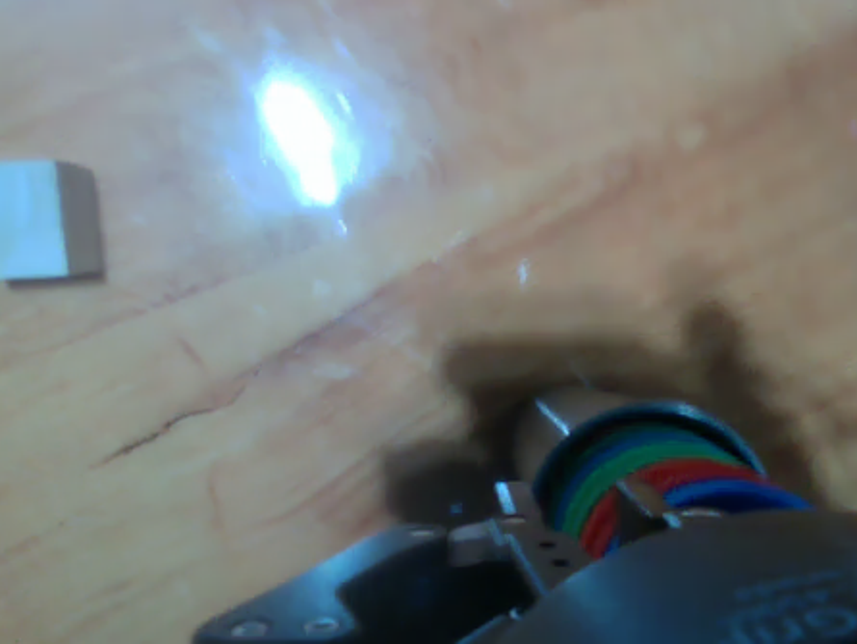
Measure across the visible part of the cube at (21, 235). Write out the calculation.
Real span ≈ 4.9 cm
Endpoints: (18, 161), (23, 279)
Span in the image = √((23 − 18)² + (279 − 161)²) = 118 px
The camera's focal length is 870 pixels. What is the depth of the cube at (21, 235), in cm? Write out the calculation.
Depth = focal length × real span ÷ span in the image = 870 × 4.9 ÷ 118 = 36.1 cm
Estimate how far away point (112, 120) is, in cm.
41.4
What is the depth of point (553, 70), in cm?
42.6
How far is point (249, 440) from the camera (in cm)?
43.2
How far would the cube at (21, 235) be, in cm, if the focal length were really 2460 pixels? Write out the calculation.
Depth = focal length × real span ÷ span in the image = 2460 × 4.9 ÷ 118 = 102.2 cm
